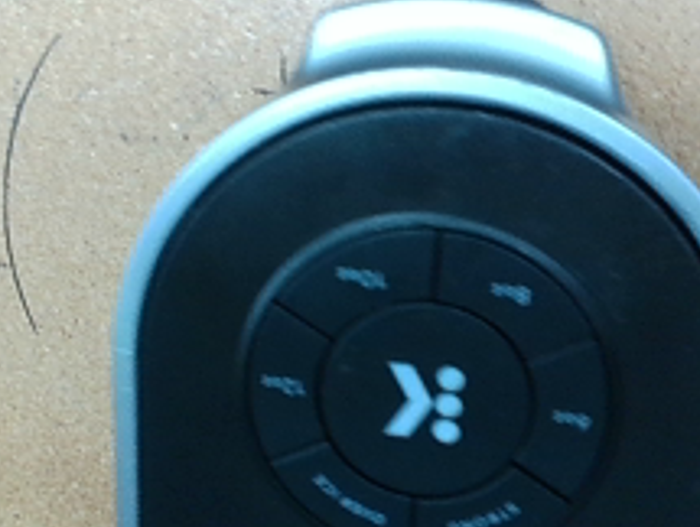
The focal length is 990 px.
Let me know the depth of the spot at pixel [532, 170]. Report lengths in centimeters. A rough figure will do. Around 17 centimeters.
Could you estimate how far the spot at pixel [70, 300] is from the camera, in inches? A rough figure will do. It's about 21 inches away.
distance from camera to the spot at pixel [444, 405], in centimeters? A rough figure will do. It's 18 centimeters away.
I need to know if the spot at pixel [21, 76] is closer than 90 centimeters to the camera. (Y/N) Y
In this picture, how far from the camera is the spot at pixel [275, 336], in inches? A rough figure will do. Depth: 7 inches.
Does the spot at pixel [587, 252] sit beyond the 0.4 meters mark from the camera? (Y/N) N
